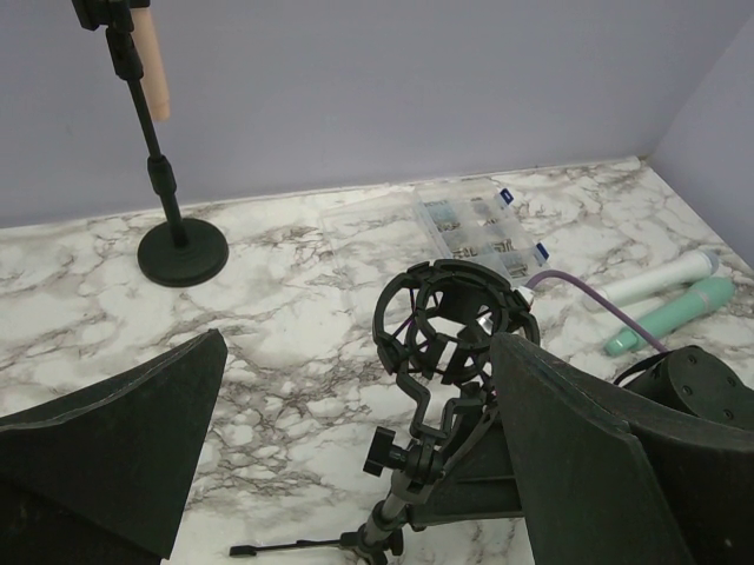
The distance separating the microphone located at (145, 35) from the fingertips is 16 in.
